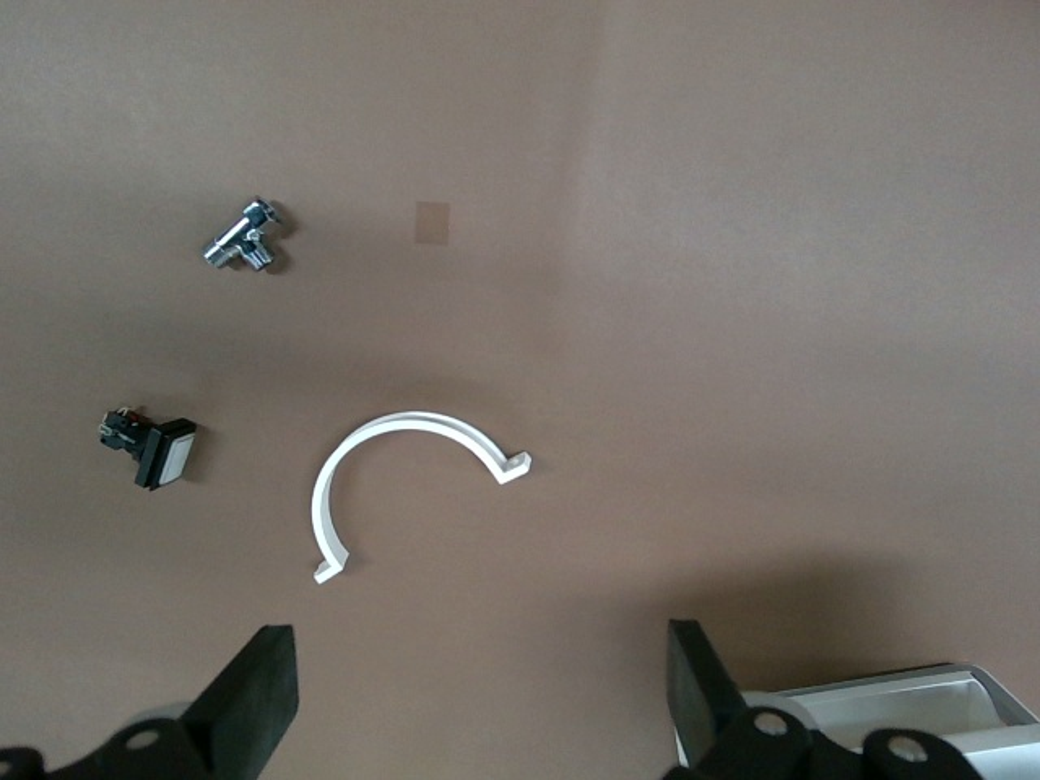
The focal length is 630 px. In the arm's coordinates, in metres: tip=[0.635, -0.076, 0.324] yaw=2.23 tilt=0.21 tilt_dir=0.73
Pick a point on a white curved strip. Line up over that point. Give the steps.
White curved strip: at (504, 467)
Going straight down, the gripper lands at: (504, 351)
Error right in the picture: about -0.002 m
Error up in the picture: about -0.089 m
Picture right, in the arm's axes = (cos(yaw), sin(yaw)) = (cos(2.23), sin(2.23)) = (-0.612, 0.790)
Picture up, in the arm's axes = (-sin(yaw), cos(yaw)) = (-0.790, -0.612)
Move = error right * picture right + error up * picture up = -0.002 * (-0.612, 0.790) + (-0.089) * (-0.790, -0.612) = (0.072, 0.053) m
Goal = tip + move = (0.635, -0.076) + (0.072, 0.053) = (0.707, -0.023) m
Length of the move = sqrt(0.072^2 + 0.053^2) = 0.089 m
Lined up before moving (within 0.02 m)? 0.089 >= 0.02, so no
